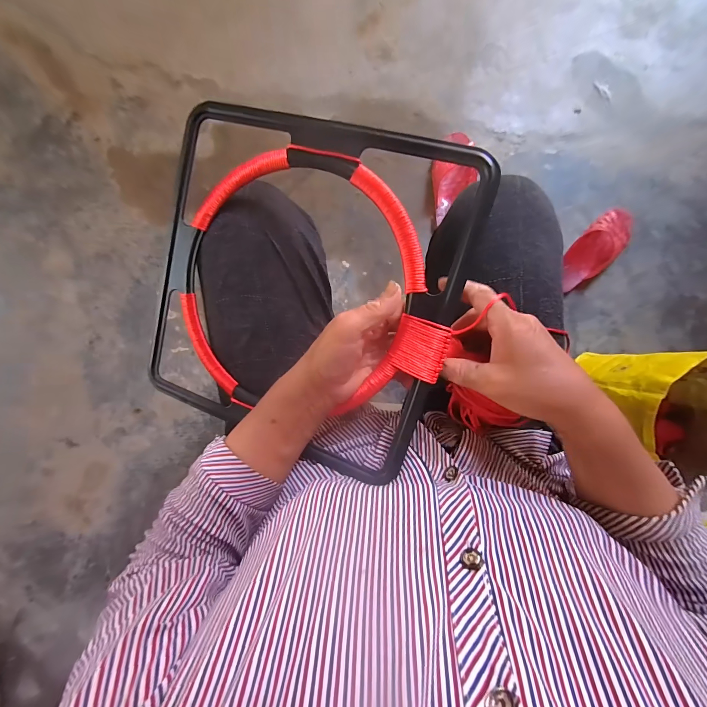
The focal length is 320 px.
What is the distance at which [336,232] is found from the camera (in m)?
0.762

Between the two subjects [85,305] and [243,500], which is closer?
[243,500]

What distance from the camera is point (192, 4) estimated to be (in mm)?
737

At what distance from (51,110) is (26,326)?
537 millimetres

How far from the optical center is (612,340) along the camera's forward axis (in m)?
0.705

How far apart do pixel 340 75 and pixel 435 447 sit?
0.894 m

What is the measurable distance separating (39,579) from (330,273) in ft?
3.448

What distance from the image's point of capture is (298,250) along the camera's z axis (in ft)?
1.203

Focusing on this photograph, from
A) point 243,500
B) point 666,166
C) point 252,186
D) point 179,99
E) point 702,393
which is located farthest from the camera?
point 179,99

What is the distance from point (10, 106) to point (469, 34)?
3.651ft

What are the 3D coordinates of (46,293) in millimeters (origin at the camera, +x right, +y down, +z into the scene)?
(-738, -143, 762)

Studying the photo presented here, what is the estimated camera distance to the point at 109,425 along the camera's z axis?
78.7cm

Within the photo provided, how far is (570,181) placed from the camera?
2.338 feet

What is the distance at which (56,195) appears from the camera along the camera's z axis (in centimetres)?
75.0

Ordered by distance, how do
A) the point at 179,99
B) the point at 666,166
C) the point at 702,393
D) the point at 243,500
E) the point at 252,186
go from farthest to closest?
the point at 179,99 → the point at 666,166 → the point at 702,393 → the point at 252,186 → the point at 243,500

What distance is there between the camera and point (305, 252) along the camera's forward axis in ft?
1.237

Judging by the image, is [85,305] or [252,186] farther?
[85,305]

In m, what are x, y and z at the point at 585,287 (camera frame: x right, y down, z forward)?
(0.520, -0.147, 0.709)

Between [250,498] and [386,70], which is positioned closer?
[250,498]

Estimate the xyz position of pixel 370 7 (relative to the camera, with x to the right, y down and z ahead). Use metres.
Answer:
(0.040, -0.829, 0.760)

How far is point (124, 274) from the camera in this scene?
77.8 centimetres

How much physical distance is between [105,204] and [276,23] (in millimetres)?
593

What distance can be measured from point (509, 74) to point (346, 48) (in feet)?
1.275
